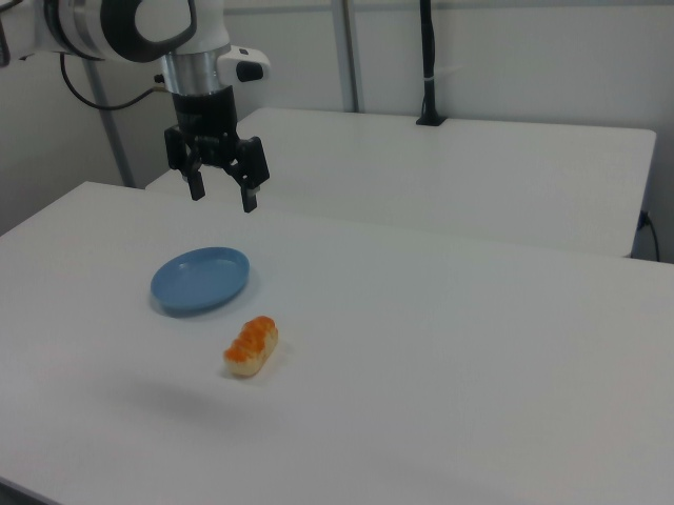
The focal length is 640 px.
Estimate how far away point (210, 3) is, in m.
0.720
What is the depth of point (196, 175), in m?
0.889
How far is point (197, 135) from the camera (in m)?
0.794
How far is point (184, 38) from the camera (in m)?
0.702
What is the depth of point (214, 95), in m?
0.801
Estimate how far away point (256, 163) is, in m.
0.812
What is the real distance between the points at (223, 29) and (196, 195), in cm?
23.9
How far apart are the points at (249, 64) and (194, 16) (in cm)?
8.8
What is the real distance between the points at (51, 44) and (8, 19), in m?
0.053
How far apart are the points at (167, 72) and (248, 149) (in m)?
0.130
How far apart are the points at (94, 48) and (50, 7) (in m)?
0.067
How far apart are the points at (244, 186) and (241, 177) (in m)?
0.013
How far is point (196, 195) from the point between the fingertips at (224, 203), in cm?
4.5
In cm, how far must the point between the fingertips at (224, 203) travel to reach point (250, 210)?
5.0
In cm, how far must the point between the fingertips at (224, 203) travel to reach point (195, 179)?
5.3
